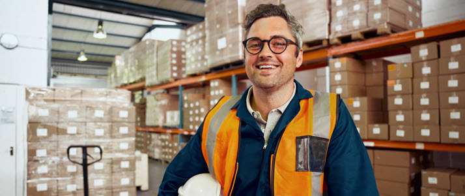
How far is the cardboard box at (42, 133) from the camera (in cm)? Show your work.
Endpoints: (27, 131), (57, 131)
True size ≈ 37.6 cm
Size in the image = 57 - 27 = 30 px
Focal length ≈ 300 px
Distance from the camera = focal length * true size / size in the image = 300 * 37.6 / 30 = 376.0 cm
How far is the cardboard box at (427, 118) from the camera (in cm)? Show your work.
Endpoints: (413, 117), (439, 117)
True size ≈ 29.6 cm
Size in the image = 439 - 413 = 26 px
Distance from the camera = focal length * true size / size in the image = 300 * 29.6 / 26 = 341.5 cm
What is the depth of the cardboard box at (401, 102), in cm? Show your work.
Endpoints: (387, 103), (412, 102)
True size ≈ 29.8 cm
Size in the image = sqrt((412 - 387)^2 + (103 - 102)^2) = 25 px
Distance from the camera = focal length * true size / size in the image = 300 * 29.8 / 25 = 357.6 cm
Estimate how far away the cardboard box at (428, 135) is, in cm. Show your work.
Endpoints: (414, 133), (440, 133)
True size ≈ 29.4 cm
Size in the image = 440 - 414 = 26 px
Distance from the camera = focal length * true size / size in the image = 300 * 29.4 / 26 = 339.2 cm
